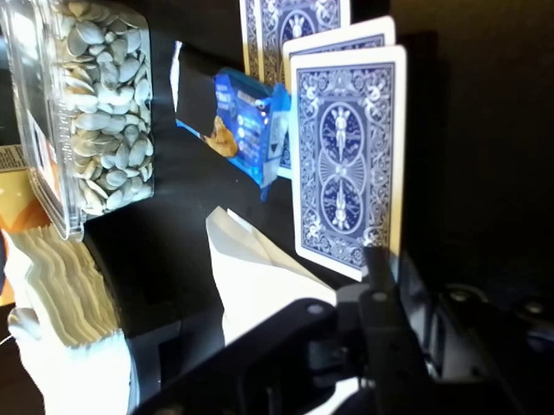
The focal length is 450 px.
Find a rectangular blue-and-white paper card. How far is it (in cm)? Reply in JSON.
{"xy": [340, 167], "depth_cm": 19.0}
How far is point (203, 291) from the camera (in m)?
0.361
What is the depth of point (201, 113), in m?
0.264
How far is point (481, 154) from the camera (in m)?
0.153
